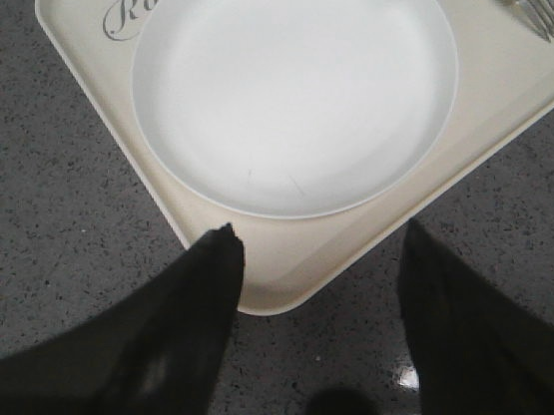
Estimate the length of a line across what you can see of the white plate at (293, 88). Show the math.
Actual size ≈ 18.4 cm
Opposite edges: (133, 76), (456, 76)
Size in the image = 456 - 133 = 323 px
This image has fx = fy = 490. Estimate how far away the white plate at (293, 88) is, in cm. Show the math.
Distance from the camera = focal length * actual size / size in the image = 490 * 18.4 / 323 = 27.9 cm
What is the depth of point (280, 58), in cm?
30.1
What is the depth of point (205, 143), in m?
0.281
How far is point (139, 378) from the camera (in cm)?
7.1
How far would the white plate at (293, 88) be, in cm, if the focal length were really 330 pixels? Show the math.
Distance from the camera = focal length * actual size / size in the image = 330 * 18.4 / 323 = 18.8 cm
